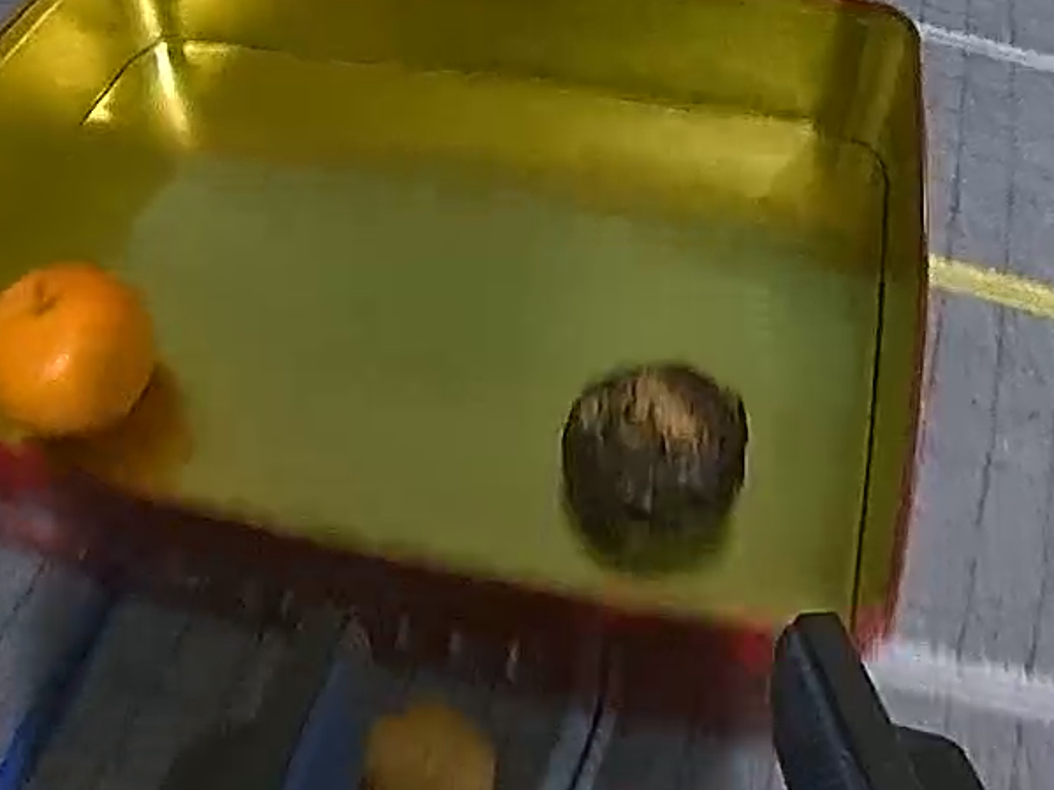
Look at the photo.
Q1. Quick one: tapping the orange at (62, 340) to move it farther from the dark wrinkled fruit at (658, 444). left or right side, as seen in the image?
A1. right

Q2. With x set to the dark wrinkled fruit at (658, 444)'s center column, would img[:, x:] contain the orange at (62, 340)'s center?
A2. no

